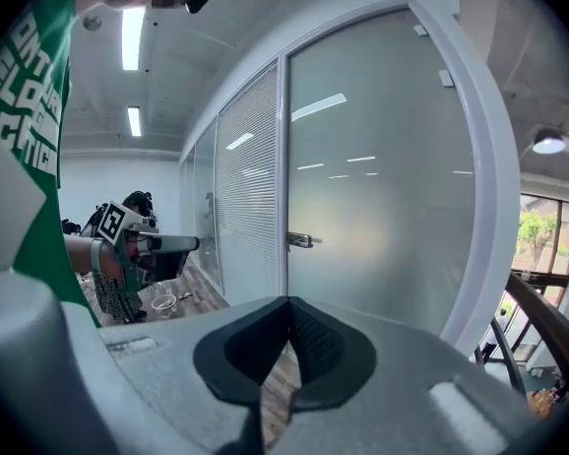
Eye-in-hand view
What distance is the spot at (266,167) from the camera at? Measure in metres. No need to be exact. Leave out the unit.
0.9
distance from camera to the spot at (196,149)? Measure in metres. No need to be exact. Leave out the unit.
2.1
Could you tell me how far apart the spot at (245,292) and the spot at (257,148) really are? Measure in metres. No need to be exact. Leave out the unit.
1.2
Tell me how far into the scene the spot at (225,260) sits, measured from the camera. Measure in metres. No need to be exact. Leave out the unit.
1.6
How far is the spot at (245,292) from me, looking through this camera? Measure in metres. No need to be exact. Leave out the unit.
1.4
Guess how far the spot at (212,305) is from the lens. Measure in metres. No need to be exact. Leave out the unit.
1.6
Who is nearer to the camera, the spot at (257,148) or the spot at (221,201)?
spot at (257,148)
